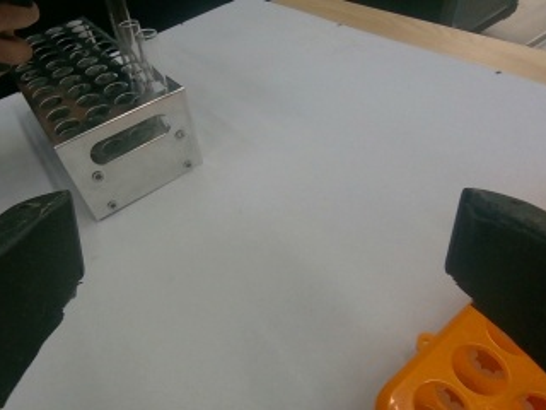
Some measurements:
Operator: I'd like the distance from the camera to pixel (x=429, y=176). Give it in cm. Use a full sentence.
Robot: Pixel (x=429, y=176) has a depth from the camera of 28.7 cm.
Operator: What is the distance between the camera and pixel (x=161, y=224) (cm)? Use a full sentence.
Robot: Pixel (x=161, y=224) appears at a camera distance of 27.7 cm.
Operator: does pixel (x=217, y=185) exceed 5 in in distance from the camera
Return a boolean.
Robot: True
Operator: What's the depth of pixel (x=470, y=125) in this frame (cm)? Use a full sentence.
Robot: Pixel (x=470, y=125) is at a depth of 32.3 cm.
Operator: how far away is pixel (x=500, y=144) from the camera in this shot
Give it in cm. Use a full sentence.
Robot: Pixel (x=500, y=144) sits 30.4 cm from the camera.
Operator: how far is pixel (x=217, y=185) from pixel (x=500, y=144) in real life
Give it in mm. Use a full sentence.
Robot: A string stretched from pixel (x=500, y=144) to pixel (x=217, y=185) would measure 223 mm.
